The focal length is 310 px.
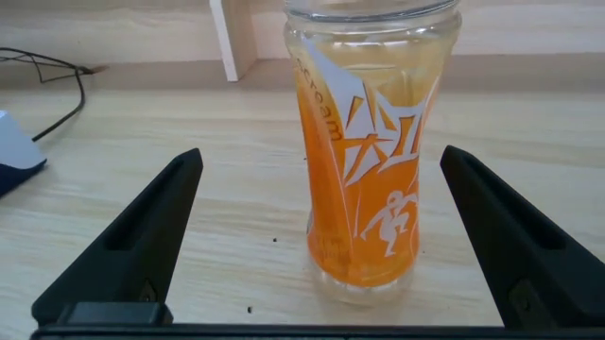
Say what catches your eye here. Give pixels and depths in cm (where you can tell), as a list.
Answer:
- orange bottle (364, 142)
- scanner (14, 155): 32.7 cm

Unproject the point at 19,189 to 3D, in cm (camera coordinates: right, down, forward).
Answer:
(-30.3, 2.3, 32.6)

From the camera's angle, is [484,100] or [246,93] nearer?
[484,100]

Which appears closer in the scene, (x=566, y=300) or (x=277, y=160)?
(x=566, y=300)

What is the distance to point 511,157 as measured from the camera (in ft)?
0.926

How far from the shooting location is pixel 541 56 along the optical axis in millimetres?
431

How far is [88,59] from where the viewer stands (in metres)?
0.651

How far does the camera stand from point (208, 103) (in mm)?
433

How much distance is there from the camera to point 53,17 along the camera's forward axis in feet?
1.995

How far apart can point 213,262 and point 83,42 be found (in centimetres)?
65.2

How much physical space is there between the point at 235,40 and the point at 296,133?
246 millimetres

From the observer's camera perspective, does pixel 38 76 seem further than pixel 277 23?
Yes

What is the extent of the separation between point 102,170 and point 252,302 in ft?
0.812

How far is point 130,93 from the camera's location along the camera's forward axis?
503 mm

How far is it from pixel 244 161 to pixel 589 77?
1.396 ft

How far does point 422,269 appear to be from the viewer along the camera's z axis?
196 mm

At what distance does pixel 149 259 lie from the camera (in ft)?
0.252

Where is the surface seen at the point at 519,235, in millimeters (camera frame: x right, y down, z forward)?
(55, 17, 78)
